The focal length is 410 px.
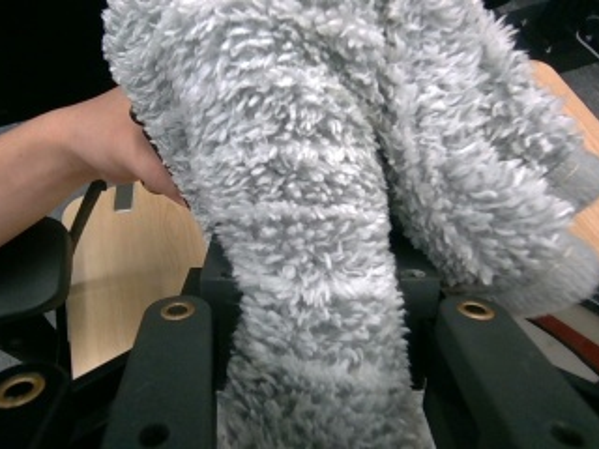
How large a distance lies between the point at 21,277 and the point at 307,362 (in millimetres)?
315

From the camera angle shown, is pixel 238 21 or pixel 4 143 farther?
pixel 4 143

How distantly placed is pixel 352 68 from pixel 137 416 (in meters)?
0.064

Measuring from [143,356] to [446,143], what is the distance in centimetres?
6.4

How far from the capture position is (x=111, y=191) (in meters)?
0.453

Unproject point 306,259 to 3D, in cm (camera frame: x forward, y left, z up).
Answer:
(7.2, -0.1, -0.6)

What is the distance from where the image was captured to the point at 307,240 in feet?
0.233

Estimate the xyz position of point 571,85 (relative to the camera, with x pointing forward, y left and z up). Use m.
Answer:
(1.311, -0.835, 0.430)

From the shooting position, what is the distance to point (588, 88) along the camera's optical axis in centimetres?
130.0

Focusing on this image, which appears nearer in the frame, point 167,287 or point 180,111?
point 180,111

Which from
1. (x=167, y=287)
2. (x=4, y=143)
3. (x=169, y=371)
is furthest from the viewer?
(x=167, y=287)

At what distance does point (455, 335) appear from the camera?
0.226 ft

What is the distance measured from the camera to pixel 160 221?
1.426ft

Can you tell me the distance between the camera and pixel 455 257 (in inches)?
3.23

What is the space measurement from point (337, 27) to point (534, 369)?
0.202ft

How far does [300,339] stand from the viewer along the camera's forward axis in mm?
72

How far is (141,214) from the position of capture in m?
0.439

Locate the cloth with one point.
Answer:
[313, 188]
